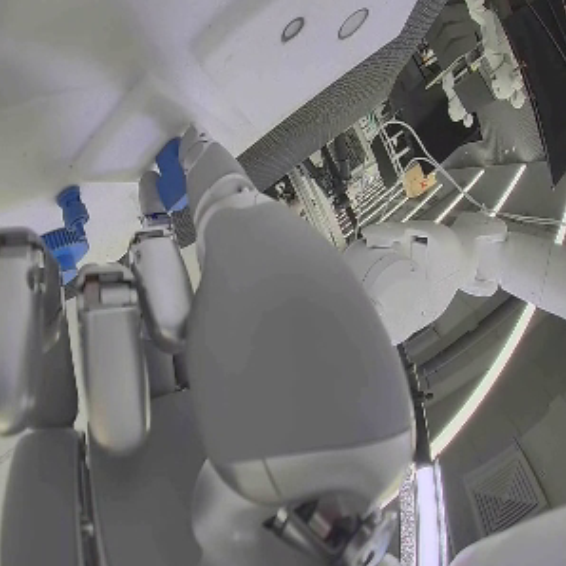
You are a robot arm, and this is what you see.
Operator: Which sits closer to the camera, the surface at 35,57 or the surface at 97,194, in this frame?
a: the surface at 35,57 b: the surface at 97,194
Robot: a: the surface at 35,57
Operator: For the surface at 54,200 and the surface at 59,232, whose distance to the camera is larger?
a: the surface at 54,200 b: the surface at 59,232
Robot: b: the surface at 59,232
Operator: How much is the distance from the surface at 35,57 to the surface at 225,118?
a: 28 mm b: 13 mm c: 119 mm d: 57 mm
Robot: c: 119 mm
